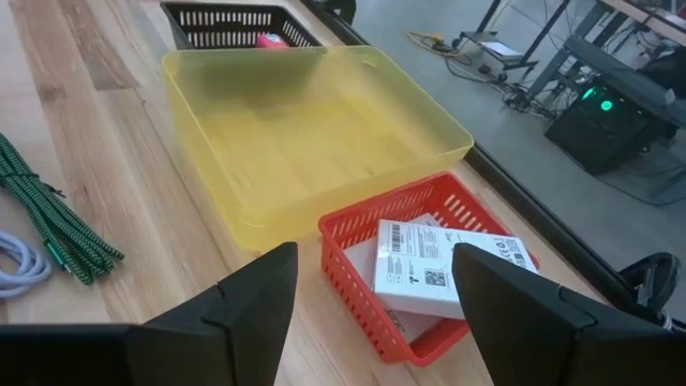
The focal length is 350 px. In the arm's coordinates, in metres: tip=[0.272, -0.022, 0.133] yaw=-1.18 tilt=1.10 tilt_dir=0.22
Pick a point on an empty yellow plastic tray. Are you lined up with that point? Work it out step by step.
Empty yellow plastic tray: pixel (321, 128)
Where the gripper would land if lowered straight down: (283, 375)
Offset right in the image ≈ 0.014 m
Offset up in the image ≈ 0.262 m
Image right, in the arm's axes = (cos(yaw), sin(yaw)) = (cos(-1.18), sin(-1.18)) = (0.381, -0.925)
Image up, in the arm's axes = (-sin(yaw), cos(yaw)) = (0.925, 0.381)
Move = offset right * image right + offset up * image up = 0.014 * (0.381, -0.925) + 0.262 * (0.925, 0.381) = (0.248, 0.087) m
Goal = tip + move = (0.272, -0.022) + (0.248, 0.087) = (0.520, 0.065) m
Distance to move = sqrt(0.248^2 + 0.087^2) = 0.263 m
Lined up (within 0.02 m)? 0.263 >= 0.02, so no
